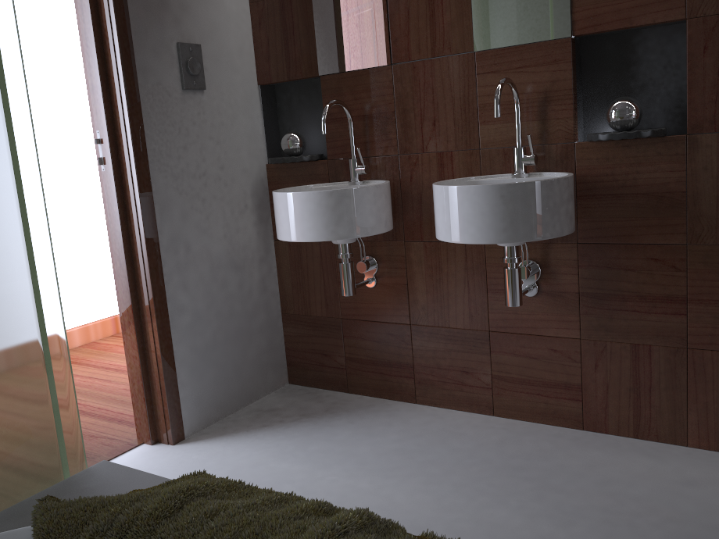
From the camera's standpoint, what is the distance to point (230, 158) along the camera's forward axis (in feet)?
8.77

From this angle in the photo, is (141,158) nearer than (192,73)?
Yes

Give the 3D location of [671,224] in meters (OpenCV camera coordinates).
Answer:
(0.92, -0.13, 2.06)

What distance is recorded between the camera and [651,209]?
6.82 ft

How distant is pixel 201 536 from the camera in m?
0.93

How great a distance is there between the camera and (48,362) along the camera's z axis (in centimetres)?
125

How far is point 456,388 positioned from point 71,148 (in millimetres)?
2608

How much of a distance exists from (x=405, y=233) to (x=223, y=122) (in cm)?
82

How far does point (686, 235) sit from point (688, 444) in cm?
65

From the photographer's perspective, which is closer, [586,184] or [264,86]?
[586,184]

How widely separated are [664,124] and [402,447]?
4.32 ft

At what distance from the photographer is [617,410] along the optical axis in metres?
2.26

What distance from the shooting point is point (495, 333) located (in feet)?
7.99

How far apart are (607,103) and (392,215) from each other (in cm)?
82

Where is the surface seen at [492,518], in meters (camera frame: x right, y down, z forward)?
(0.35, 0.66, 1.86)

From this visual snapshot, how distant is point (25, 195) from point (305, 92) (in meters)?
1.76

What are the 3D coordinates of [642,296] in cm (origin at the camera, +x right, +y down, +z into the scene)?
(87, 8, 214)

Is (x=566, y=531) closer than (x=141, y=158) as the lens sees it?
Yes

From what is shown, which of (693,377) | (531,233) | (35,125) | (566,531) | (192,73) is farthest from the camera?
(35,125)

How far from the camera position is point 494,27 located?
7.28ft

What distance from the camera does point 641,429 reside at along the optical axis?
7.31 ft

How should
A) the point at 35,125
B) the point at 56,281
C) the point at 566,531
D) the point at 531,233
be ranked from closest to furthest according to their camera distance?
the point at 56,281
the point at 566,531
the point at 531,233
the point at 35,125

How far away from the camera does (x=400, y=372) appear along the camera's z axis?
2.69 metres
